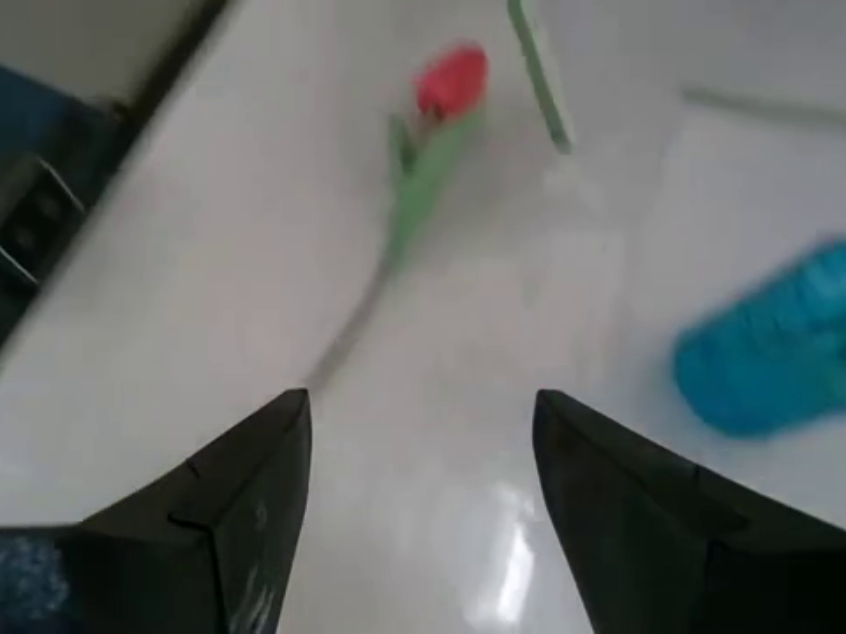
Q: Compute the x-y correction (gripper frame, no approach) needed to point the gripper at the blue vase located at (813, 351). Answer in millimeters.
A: 151 mm right / 28 mm down
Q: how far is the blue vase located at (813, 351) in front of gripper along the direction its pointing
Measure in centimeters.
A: 9.5 cm
